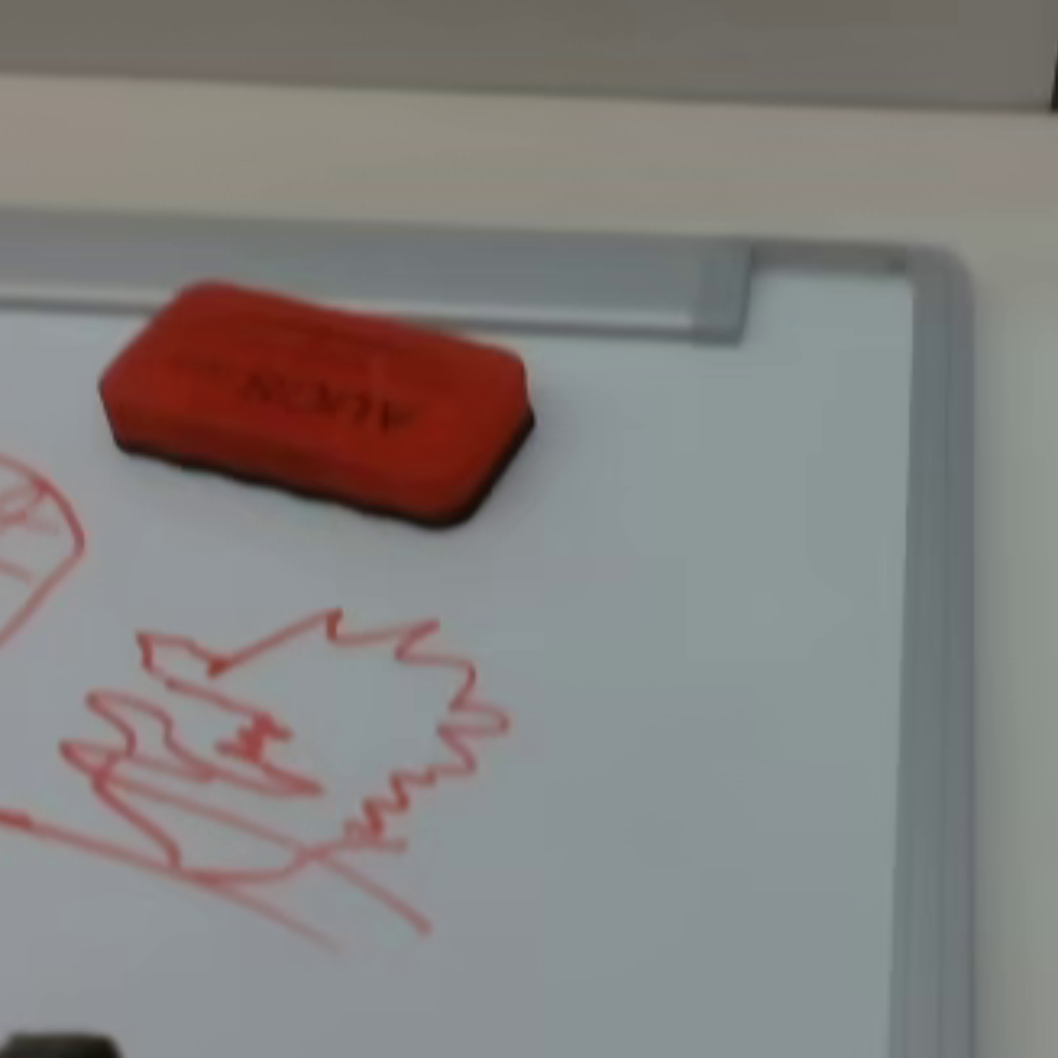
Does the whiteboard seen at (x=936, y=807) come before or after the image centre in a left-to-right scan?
after
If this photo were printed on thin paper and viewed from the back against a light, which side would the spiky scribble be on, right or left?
right
